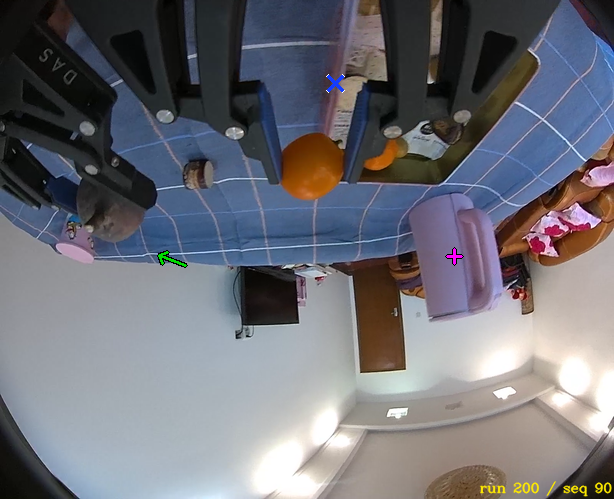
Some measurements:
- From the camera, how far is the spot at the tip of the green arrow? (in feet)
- About 1.3 ft.
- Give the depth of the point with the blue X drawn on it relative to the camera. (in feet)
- About 0.4 ft.
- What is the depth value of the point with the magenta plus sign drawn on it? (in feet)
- About 1.1 ft.
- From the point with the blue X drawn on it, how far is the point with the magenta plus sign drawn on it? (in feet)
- About 1.1 ft.
